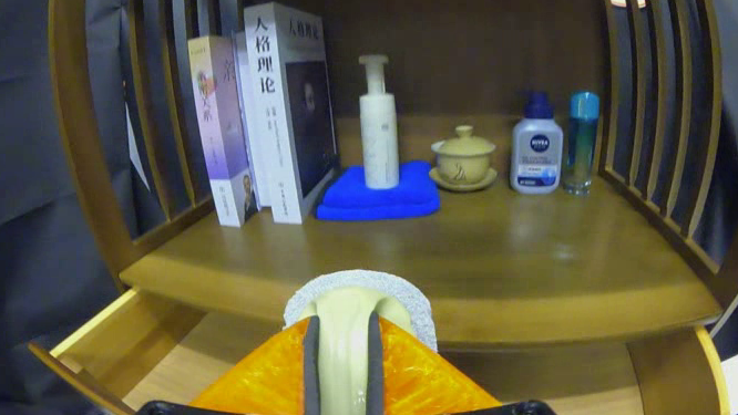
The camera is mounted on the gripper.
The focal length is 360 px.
What's the distance from my viewpoint to the spot at <188, 317>? Answer: Depth: 35.8 cm.
Camera distance of the teal bottle? Answer: Estimated at 37.5 cm.
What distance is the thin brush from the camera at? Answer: I don't see the thin brush anywhere in the frame.
What's the z-distance of the lidded tea bowl from the camera? Answer: Looks like 41.1 cm.
Locate the drawer and estimate the distance from the camera (cm). Answer: <132, 340>, 27.6 cm
